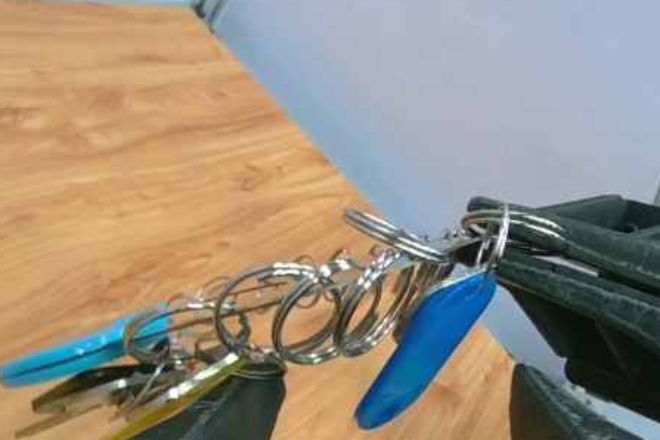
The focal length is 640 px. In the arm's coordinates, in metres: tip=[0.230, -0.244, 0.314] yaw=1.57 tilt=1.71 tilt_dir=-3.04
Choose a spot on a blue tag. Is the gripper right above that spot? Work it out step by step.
Blue tag: pixel (449, 310)
Where the gripper would land: (387, 377)
Error right in the picture ≈ -0.003 m
Error up in the picture ≈ -0.003 m
Picture right, in the arm's axes = (cos(yaw), sin(yaw)) = (cos(1.57), sin(1.57)) = (0.001, 1.000)
Picture up, in the arm's axes = (-sin(yaw), cos(yaw)) = (-1.000, 0.001)
Move = error right * picture right + error up * picture up = -0.003 * (0.001, 1.000) + (-0.003) * (-1.000, 0.001) = (0.003, -0.003) m
Target = tip + move = (0.230, -0.244) + (0.003, -0.003) = (0.233, -0.247) m
Length of the move = sqrt(0.003^2 + (-0.003)^2) = 0.004 m
Lined up (within 0.02 m)? 0.004 < 0.02, so yes
